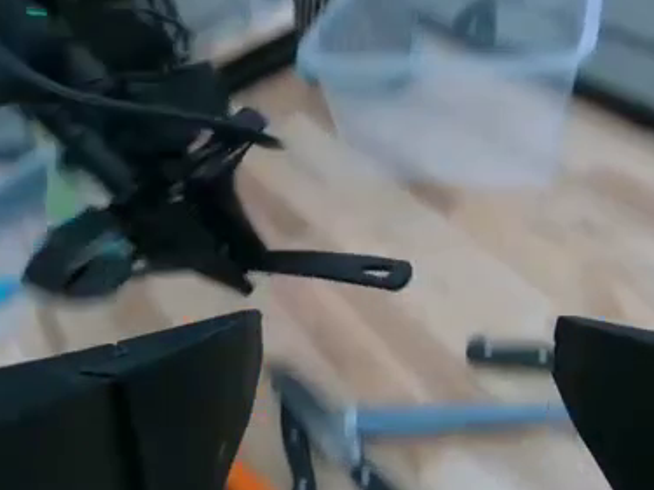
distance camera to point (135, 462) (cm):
6.6
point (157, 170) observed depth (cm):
35.6
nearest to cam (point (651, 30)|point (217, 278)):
point (217, 278)
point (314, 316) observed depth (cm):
49.9
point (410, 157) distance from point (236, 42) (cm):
45.2
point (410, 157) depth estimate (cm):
56.6
